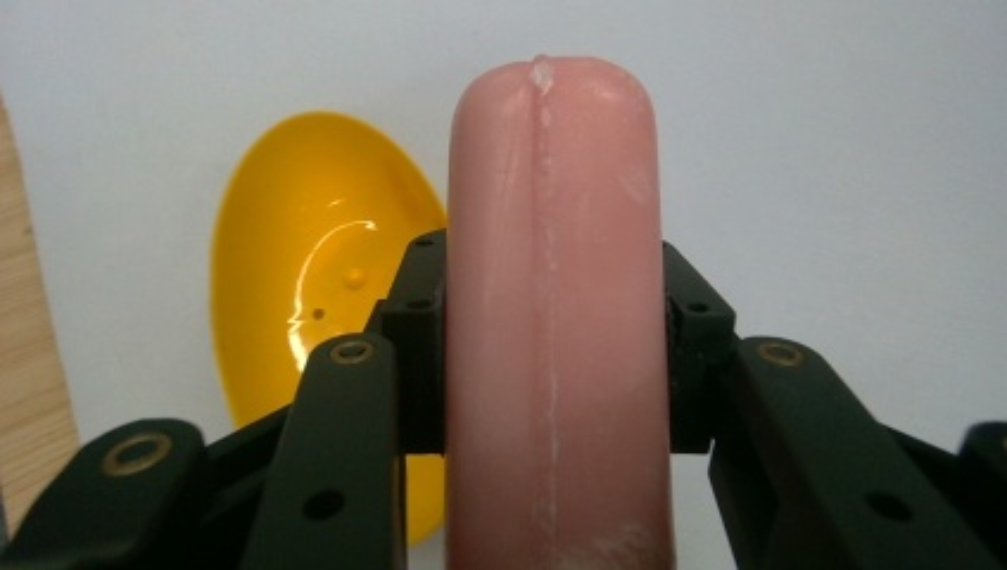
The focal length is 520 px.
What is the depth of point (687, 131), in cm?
22.8
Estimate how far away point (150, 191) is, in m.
0.210
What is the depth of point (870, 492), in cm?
5.1
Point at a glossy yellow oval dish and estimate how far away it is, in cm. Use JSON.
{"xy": [331, 200], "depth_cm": 17.2}
